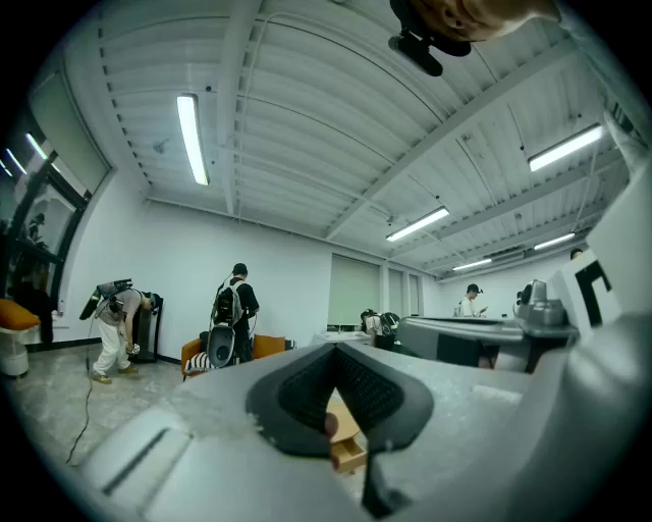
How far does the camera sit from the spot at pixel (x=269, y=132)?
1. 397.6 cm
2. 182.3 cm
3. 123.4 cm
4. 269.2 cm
3

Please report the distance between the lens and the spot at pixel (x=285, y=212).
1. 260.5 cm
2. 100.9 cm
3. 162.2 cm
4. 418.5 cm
1

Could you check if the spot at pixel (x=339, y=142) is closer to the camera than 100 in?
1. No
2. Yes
2

